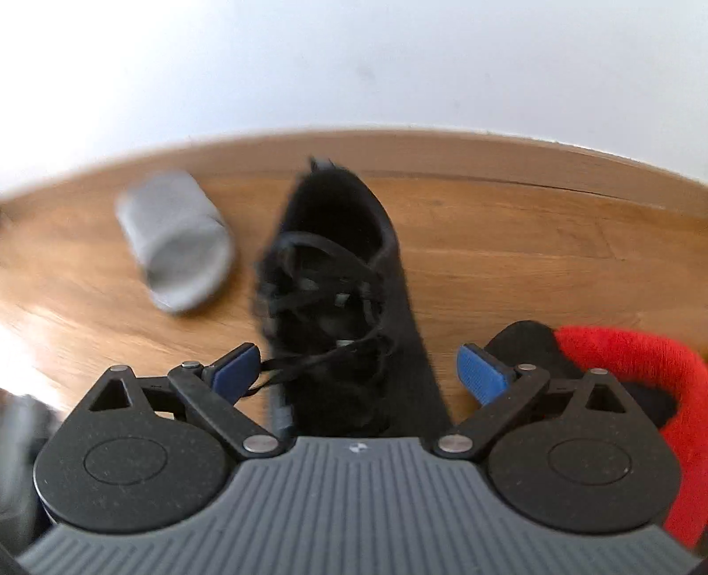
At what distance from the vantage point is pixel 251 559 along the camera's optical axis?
0.103 feet

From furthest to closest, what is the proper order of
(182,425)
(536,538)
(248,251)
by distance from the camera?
(248,251) > (182,425) > (536,538)

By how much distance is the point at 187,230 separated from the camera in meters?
0.253

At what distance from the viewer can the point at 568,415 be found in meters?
0.060

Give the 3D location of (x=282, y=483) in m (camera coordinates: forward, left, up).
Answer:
(0.046, 0.012, -0.033)

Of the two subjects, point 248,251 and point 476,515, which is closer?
point 476,515

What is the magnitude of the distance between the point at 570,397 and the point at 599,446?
2.9 centimetres

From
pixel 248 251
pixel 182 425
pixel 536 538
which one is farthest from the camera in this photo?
pixel 248 251

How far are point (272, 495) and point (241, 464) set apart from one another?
10mm

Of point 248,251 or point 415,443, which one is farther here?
point 248,251

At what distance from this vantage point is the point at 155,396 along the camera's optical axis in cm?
7.6

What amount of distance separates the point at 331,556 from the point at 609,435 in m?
0.059

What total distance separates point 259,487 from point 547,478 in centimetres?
4.8

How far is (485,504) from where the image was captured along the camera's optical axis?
0.132 ft

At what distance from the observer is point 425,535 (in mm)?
36

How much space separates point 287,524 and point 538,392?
0.069m

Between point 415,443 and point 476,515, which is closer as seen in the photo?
point 476,515

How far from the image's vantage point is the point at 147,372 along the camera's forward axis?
8.40 inches

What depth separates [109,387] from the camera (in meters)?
0.070

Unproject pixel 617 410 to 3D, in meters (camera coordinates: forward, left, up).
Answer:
(0.063, -0.068, -0.033)

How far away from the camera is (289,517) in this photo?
0.039 meters

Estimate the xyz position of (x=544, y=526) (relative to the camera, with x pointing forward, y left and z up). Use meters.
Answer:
(0.034, -0.028, -0.036)

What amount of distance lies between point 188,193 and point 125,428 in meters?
0.279
